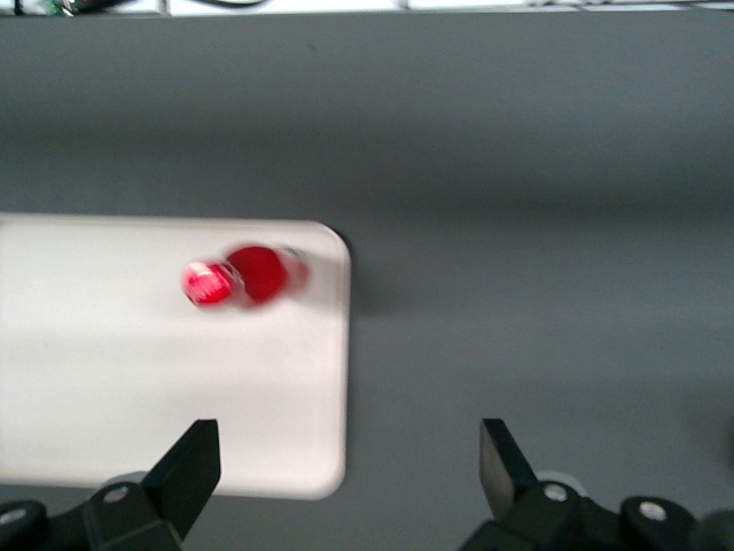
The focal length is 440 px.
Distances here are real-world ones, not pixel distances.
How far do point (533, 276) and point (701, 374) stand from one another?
7.73 inches

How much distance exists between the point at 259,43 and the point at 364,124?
0.132 m

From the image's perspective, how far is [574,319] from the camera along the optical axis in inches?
17.31

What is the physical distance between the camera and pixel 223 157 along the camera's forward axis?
1.445ft

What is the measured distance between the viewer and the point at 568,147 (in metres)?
0.435

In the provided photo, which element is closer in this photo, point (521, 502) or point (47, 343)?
point (521, 502)

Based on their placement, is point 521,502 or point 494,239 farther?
point 494,239

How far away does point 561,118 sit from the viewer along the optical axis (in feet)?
1.426

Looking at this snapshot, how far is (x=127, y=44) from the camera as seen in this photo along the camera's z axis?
439 mm

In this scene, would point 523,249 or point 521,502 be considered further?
point 523,249

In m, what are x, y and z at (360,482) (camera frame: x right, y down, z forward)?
(-0.012, 0.210, 0.447)

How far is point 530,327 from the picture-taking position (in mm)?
440

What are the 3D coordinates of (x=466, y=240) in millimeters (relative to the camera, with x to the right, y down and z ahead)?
(93, -35, 439)

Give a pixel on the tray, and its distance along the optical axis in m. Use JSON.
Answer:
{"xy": [138, 389], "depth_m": 0.448}

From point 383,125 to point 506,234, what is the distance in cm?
16.3

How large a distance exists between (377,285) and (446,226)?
90mm

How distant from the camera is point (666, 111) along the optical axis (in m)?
0.433

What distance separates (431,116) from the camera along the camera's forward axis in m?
0.437
